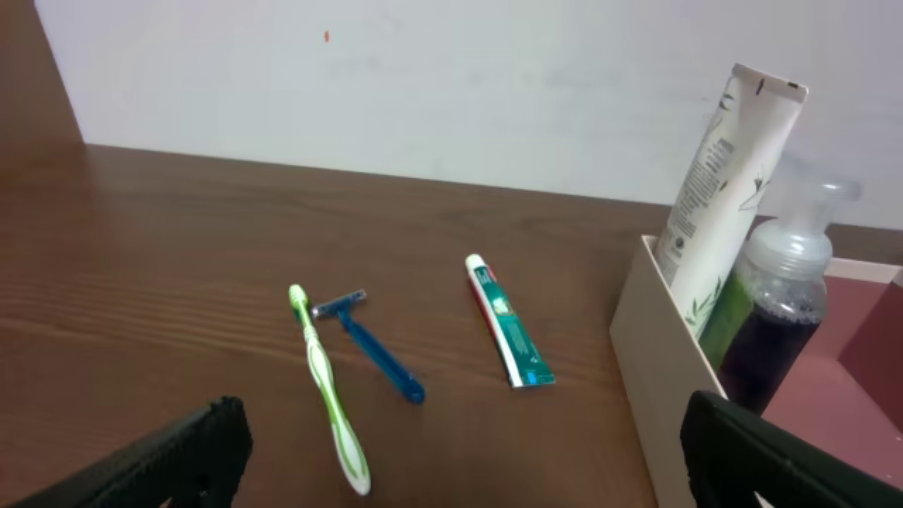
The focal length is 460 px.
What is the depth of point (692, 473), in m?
0.092
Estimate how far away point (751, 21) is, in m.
0.490
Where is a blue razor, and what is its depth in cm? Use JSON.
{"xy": [336, 308], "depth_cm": 36.9}
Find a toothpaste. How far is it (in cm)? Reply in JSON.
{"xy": [528, 371], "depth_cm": 32.2}
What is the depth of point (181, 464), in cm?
7.3
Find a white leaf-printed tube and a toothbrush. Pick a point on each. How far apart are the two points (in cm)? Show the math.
White leaf-printed tube: pixel (759, 105), depth ≈ 24.3 cm
Toothbrush: pixel (349, 452), depth ≈ 25.5 cm
Difference across the image ≈ 29.3 cm
Depth difference = 25.5 - 24.3 = 1.2 cm
Straight-line distance = √(difference across the image² + depth difference²) = √(29.3² + 1.2²) = 29.3 cm
